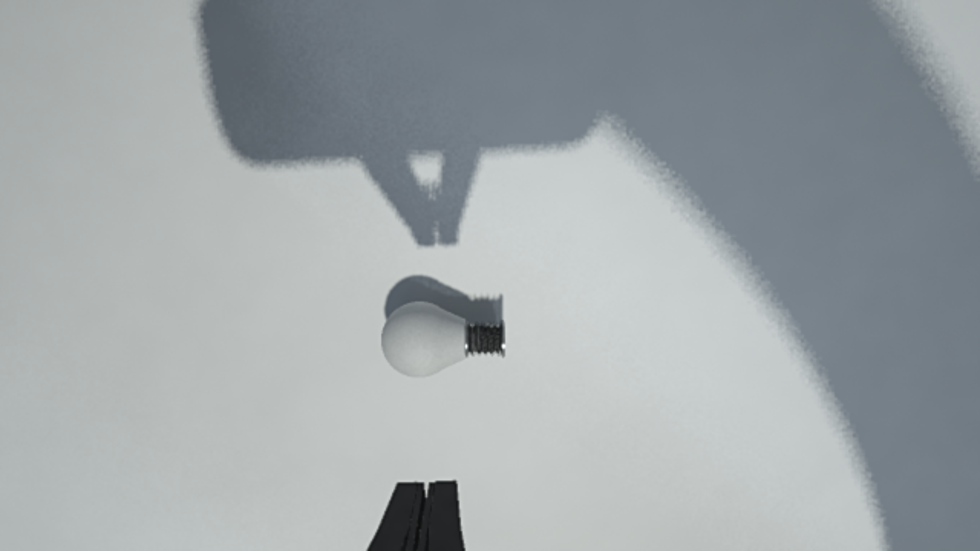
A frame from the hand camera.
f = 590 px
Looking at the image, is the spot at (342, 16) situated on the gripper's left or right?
Confirmed: left.
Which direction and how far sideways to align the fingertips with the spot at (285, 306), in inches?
I'd say 3.0 in to the left.
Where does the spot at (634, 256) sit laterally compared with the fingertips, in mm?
Maybe 80 mm to the right.
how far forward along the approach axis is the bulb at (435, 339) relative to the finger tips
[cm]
9.0 cm or so.
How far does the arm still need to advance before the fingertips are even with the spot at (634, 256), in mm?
Something like 121 mm.
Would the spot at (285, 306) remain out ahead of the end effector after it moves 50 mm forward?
Yes
